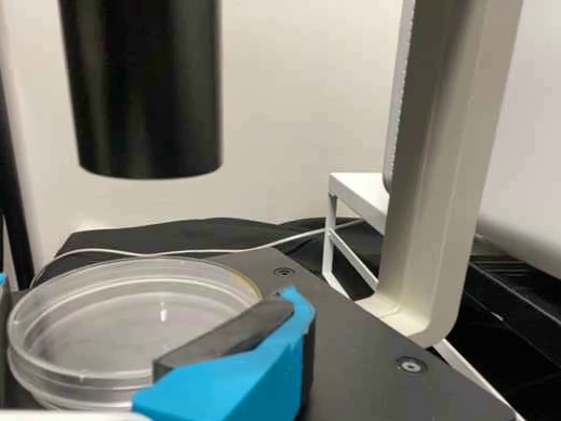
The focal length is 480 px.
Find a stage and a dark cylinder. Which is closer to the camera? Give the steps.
Stage: pixel (371, 402), depth ≈ 16.9 cm
Dark cylinder: pixel (145, 88), depth ≈ 12.8 cm
Depths: 12.8 < 16.9
Closer: dark cylinder
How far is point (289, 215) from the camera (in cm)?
90.6
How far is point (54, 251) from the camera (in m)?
0.761
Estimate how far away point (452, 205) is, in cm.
21.9
